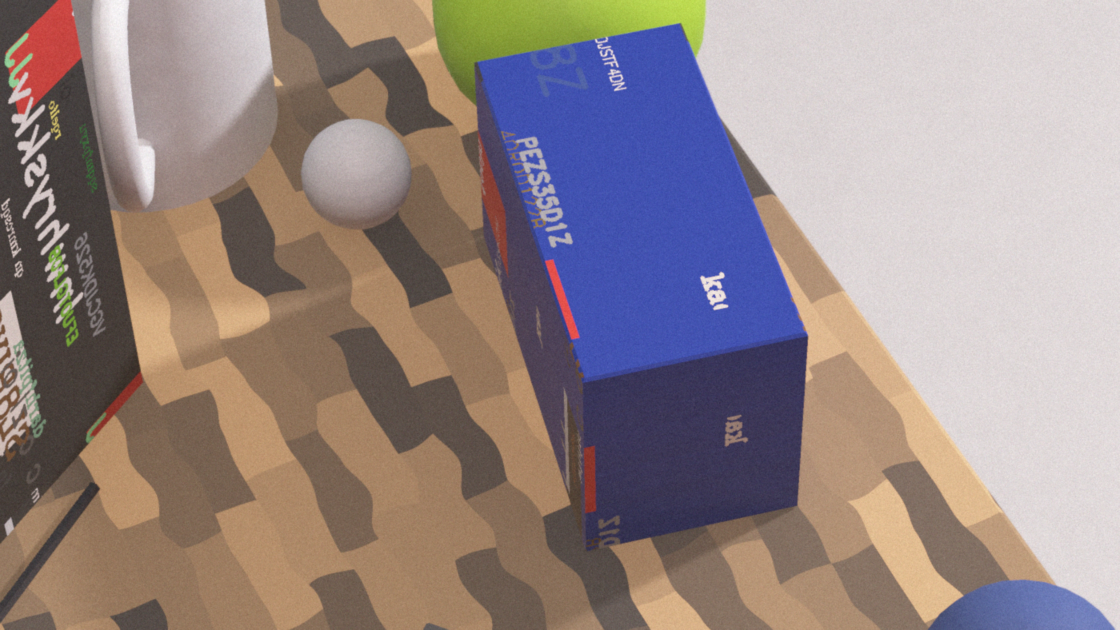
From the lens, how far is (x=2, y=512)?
84.3 cm

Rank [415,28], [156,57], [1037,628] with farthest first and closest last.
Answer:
[415,28], [156,57], [1037,628]

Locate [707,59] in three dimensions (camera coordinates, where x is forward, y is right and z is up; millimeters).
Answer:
(2215, 106, 183)

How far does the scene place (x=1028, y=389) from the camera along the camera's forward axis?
6.592 ft

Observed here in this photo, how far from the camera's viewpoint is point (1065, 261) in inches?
81.95

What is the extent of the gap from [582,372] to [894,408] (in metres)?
0.124

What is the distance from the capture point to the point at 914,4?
2.249 meters

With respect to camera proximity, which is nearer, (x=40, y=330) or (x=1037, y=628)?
(x=1037, y=628)

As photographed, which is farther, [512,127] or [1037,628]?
[512,127]

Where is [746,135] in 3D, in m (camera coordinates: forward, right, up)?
(2.165, 0.130, 0.126)

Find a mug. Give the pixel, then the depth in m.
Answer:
(177,96), 0.898 m

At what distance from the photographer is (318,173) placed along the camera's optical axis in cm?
90.4

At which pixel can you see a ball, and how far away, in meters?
[356,174], 0.900 meters

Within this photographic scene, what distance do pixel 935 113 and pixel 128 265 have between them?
1.325 m

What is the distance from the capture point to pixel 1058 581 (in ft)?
6.262

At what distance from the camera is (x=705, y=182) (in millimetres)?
833

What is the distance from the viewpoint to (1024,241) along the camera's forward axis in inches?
82.45

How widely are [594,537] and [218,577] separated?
0.103 meters

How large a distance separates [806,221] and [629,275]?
51.51 inches
